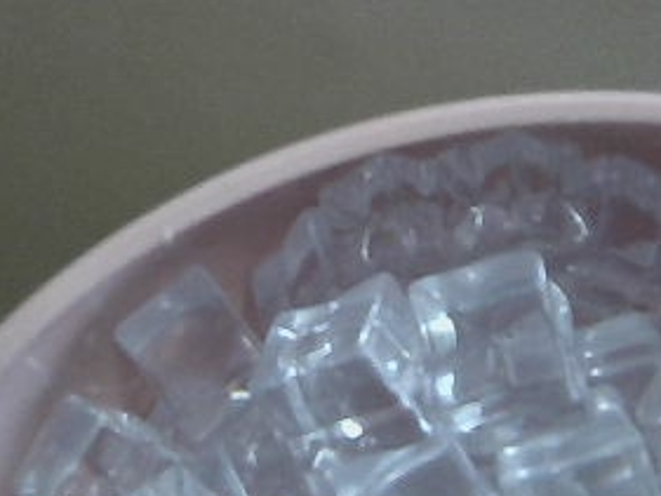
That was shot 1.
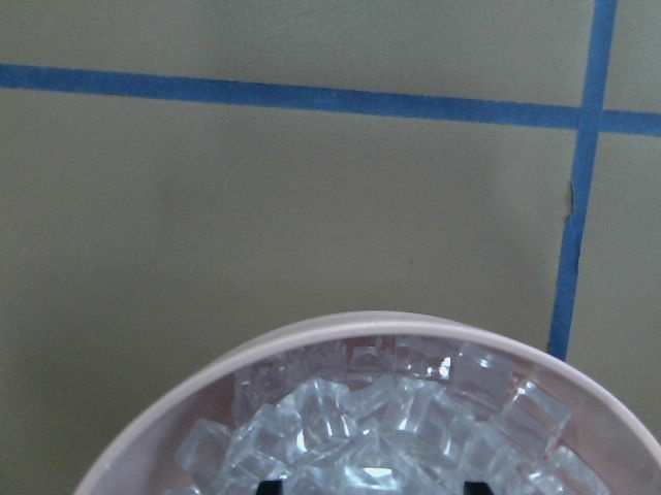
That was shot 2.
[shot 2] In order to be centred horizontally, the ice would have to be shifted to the left.
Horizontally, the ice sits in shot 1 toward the left.
